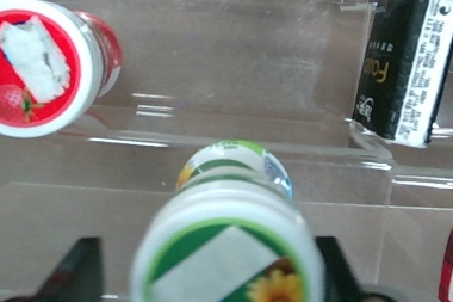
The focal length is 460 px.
Which gripper-frame move puts the fingers right at the red-lidded gum bottle at (26, 66)? (in centimetres) Return JSON. Count left and down and forward as positive.

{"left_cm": 7.1, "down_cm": -6.1, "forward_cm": 2.7}

Is 6 cm more than the distance from the fingertips to the green gum at (227, 278)? Return JSON.

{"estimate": true}

